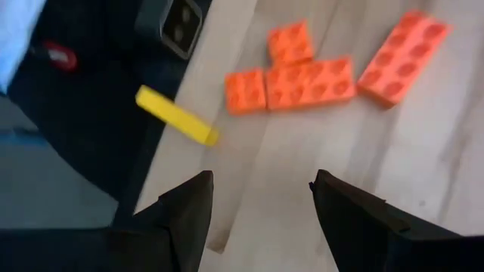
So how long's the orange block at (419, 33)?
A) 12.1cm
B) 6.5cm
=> B) 6.5cm
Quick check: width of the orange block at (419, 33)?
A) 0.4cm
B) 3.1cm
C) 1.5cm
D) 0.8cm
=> B) 3.1cm
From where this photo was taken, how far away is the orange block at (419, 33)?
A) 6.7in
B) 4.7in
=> A) 6.7in
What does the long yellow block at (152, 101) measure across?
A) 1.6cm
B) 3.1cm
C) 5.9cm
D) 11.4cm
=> A) 1.6cm
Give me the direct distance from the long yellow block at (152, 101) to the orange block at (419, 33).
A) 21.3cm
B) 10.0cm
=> A) 21.3cm
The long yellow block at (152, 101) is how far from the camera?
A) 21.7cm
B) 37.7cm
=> A) 21.7cm
